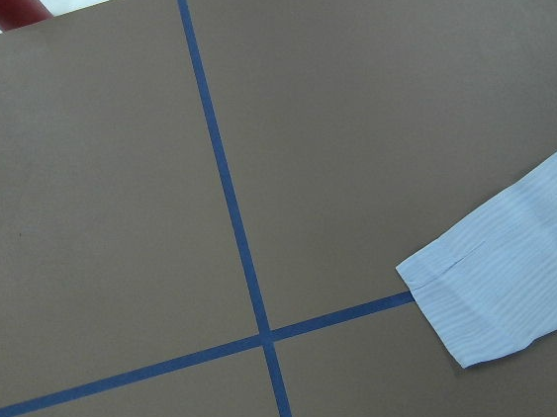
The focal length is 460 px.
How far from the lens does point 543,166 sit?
41.9 centimetres

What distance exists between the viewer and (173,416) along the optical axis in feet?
1.32

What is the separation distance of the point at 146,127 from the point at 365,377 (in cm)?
31.9

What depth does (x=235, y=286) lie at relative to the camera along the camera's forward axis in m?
0.42

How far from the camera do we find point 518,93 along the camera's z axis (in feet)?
1.44

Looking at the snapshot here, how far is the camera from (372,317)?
0.40m

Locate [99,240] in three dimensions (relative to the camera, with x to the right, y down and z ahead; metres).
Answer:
(-0.172, 0.031, 0.448)

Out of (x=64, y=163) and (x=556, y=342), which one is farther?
(x=64, y=163)

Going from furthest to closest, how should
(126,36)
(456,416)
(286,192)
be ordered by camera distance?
1. (126,36)
2. (286,192)
3. (456,416)

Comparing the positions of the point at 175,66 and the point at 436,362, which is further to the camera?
the point at 175,66

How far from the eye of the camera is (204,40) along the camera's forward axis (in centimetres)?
49.2

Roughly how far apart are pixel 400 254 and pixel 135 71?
13.05 inches

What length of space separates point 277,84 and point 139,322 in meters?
0.27

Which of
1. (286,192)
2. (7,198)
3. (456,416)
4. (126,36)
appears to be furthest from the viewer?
(126,36)

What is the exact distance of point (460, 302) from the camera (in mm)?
397

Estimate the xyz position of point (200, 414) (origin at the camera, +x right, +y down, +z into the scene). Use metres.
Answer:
(-0.067, 0.177, 0.399)

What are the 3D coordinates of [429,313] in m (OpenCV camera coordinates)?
(0.132, 0.092, 0.398)

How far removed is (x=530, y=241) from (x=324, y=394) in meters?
0.23

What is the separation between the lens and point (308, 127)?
45.4cm

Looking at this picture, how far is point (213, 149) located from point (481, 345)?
303mm

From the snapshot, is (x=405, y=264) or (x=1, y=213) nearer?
(x=405, y=264)

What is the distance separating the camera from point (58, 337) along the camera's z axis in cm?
42.9

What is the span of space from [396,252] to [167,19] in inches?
13.68
